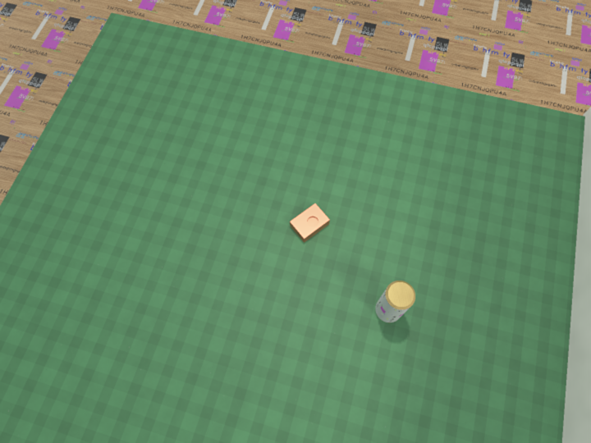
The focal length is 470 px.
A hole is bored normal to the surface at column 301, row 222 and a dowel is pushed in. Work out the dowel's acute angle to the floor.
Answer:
90°
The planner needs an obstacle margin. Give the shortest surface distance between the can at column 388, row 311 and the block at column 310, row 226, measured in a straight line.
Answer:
7.6 in
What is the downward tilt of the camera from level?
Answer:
68°
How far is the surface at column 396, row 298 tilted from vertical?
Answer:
90°
